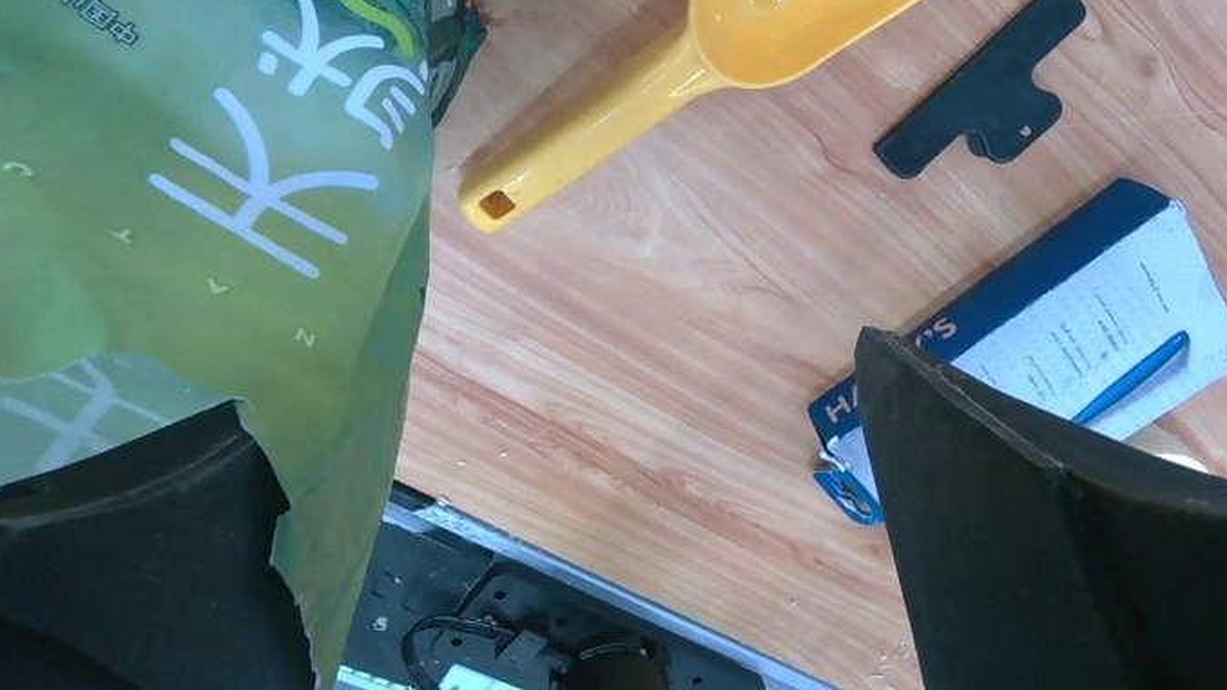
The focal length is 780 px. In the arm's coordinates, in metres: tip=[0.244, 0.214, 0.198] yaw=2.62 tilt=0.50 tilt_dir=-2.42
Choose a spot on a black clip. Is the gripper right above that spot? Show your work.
Black clip: pixel (988, 105)
Spot straight below the gripper: (551, 135)
Error right in the image: about 0.186 m
Error up in the image: about -0.001 m
Image right, in the arm's axes = (cos(yaw), sin(yaw)) = (cos(2.62), sin(2.62)) = (-0.867, 0.498)
Image up, in the arm's axes = (-sin(yaw), cos(yaw)) = (-0.498, -0.867)
Move = error right * image right + error up * image up = 0.186 * (-0.867, 0.498) + (-0.001) * (-0.498, -0.867) = (-0.161, 0.093) m
Goal = tip + move = (0.244, 0.214) + (-0.161, 0.093) = (0.083, 0.307) m
Distance to move = sqrt((-0.161)^2 + 0.093^2) = 0.186 m
Lined up (within 0.02 m)? 0.186 >= 0.02, so no
